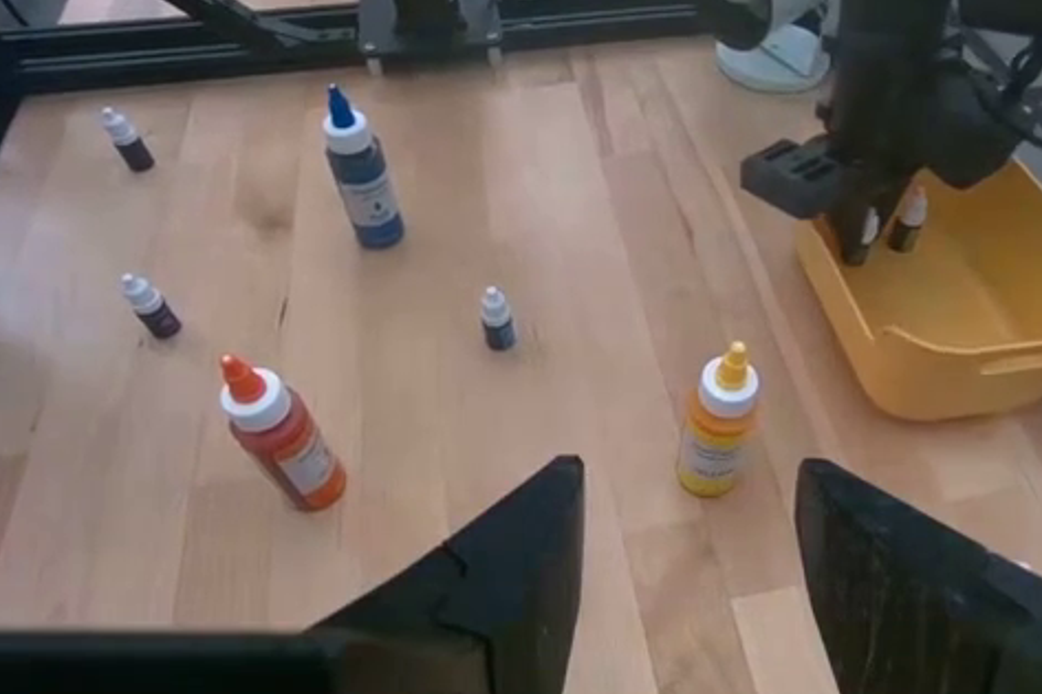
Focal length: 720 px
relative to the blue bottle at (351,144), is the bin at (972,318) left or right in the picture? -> right
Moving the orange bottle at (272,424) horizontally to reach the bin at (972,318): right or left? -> right
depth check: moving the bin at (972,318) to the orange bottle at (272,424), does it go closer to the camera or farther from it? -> closer
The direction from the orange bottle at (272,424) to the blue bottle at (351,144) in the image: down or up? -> up
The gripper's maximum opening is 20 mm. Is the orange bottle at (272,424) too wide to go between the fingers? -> yep
